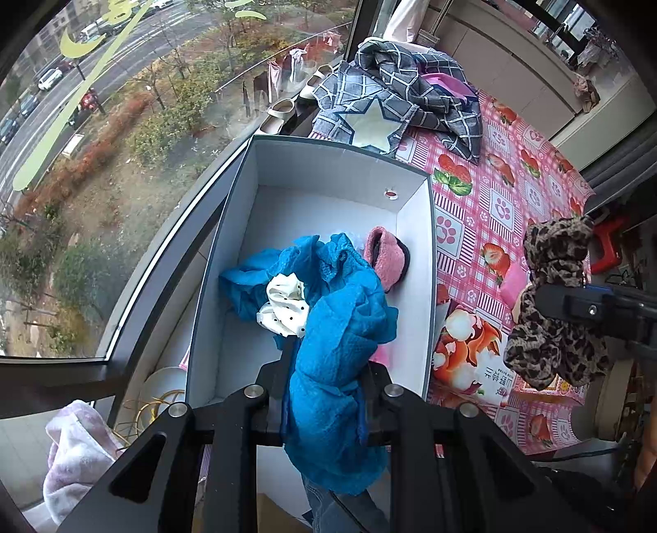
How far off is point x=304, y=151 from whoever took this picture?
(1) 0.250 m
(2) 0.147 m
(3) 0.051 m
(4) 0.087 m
1

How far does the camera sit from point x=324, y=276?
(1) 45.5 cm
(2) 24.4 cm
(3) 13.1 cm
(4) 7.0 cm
3

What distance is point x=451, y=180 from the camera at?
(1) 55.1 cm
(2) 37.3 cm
2

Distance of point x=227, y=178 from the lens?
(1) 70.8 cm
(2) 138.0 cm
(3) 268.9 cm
1

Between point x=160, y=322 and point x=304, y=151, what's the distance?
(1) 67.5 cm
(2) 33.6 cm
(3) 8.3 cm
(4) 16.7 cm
1

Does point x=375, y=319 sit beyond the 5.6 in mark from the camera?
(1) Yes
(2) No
2

